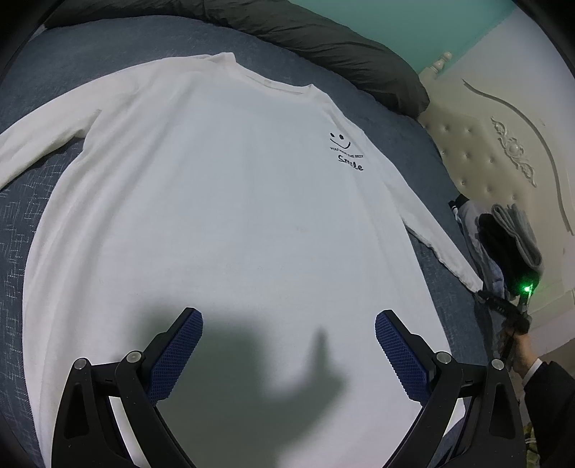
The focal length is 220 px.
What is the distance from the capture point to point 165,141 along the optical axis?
6.61 inches

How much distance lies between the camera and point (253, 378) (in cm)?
12.4

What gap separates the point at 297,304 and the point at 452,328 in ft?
1.006

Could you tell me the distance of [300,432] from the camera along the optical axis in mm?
117

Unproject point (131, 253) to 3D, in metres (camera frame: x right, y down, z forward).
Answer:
(-0.100, 0.006, 0.120)

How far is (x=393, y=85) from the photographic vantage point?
2.236ft

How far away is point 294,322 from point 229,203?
4.16 inches

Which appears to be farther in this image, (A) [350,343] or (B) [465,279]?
(B) [465,279]

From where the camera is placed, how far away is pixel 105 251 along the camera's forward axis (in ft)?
0.359

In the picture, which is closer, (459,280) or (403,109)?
(459,280)

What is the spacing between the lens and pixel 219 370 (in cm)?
11.7

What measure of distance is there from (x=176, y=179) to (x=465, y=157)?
1.142 meters

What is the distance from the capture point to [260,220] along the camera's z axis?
7.23 inches

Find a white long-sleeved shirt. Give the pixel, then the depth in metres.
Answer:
(223,202), 0.174 metres

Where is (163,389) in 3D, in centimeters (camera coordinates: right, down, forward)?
(-4.5, 5.3, 6.1)

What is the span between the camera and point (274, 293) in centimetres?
16.1

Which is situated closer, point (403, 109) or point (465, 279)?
point (465, 279)

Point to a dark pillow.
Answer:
(323,40)

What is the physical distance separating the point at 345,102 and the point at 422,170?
30.4 cm

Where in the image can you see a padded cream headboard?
(503,151)
